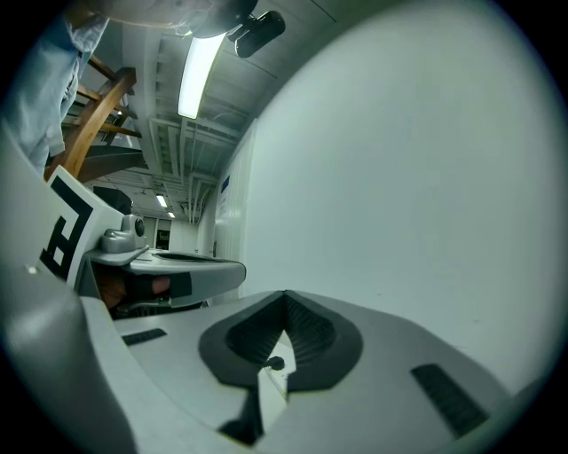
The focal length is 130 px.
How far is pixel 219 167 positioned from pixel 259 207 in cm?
143.3

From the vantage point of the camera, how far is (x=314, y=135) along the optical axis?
37.3 cm

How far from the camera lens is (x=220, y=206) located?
120.8cm

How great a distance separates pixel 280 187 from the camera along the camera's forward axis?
1.593 feet

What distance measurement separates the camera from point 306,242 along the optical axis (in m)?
0.353

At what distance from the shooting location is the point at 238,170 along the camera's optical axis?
0.936 metres

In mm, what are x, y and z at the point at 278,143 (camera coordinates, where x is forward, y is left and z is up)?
(546, 34, 363)

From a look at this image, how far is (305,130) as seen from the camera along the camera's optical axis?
0.410 m

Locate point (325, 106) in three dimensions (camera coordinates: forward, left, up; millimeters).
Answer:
(346, -129, 385)

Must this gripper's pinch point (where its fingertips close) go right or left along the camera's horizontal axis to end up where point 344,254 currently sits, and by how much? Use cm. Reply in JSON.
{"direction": "right", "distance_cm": 13.1}

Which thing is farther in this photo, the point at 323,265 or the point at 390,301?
the point at 323,265

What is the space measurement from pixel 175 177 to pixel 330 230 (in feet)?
7.712

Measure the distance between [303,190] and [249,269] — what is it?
0.423m

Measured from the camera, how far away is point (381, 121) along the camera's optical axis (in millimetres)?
213

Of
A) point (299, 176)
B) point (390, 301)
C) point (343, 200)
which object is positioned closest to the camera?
point (390, 301)

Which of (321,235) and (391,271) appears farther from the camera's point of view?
(321,235)

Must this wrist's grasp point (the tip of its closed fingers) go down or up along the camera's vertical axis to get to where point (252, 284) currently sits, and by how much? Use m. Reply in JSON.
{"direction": "down", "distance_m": 0.210}

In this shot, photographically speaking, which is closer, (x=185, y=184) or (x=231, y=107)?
(x=231, y=107)

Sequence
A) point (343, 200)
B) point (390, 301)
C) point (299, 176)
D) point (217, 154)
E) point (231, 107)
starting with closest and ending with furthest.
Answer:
point (390, 301) → point (343, 200) → point (299, 176) → point (231, 107) → point (217, 154)

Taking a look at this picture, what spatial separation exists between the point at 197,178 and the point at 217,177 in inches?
12.31

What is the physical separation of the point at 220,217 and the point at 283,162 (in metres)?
0.896

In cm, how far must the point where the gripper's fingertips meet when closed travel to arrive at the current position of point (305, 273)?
25.4

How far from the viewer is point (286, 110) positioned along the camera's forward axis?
1.766 ft

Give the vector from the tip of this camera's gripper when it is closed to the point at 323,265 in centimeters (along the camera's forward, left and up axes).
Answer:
(19.6, -9.6, -4.4)

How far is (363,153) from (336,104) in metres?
0.219

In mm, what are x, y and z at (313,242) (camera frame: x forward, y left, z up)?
(336, -71, -46)

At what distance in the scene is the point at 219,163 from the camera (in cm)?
154.0
